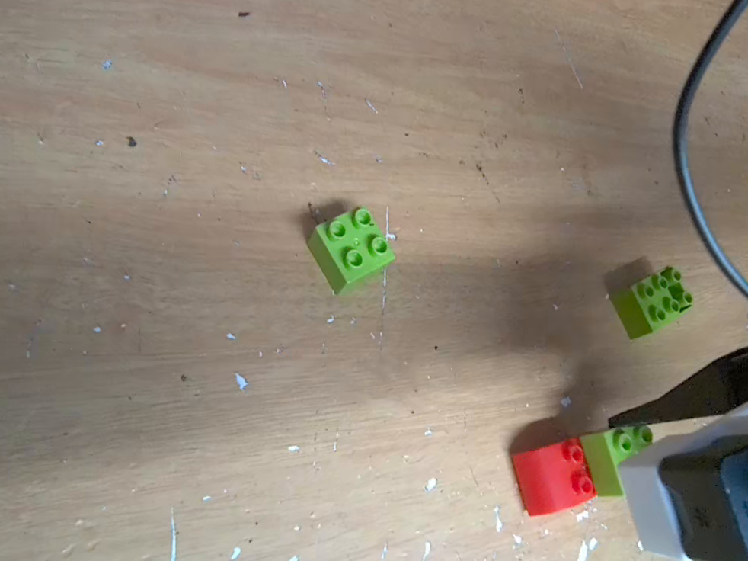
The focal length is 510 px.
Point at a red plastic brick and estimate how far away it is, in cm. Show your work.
Position in the image: (557, 483)
Endpoints: (520, 487), (587, 468)
Size in the image = √((587 − 520)² + (487 − 468)²) = 70 px
Real size ≈ 3.9 cm
Depth = focal length × real size ÷ size in the image = 510 × 3.9 ÷ 70 = 28.4 cm
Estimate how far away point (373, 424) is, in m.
0.26
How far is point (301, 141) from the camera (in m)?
0.29
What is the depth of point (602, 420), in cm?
32.3
